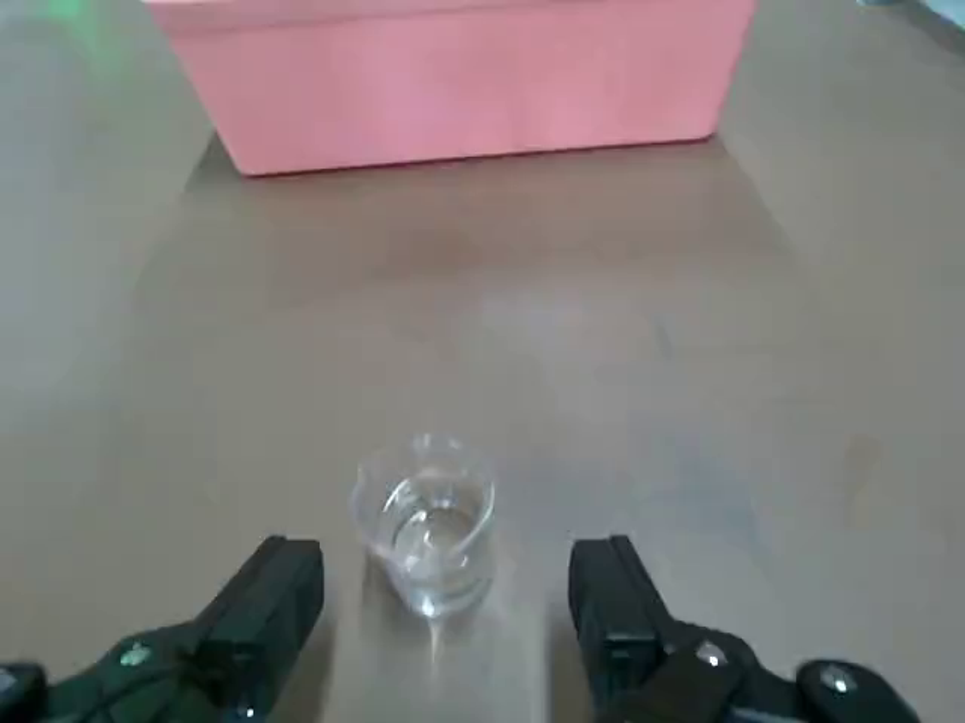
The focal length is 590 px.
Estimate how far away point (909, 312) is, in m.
0.255
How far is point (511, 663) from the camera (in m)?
0.172
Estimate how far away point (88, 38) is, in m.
0.561
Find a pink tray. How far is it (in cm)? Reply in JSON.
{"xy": [306, 83], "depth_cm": 31.8}
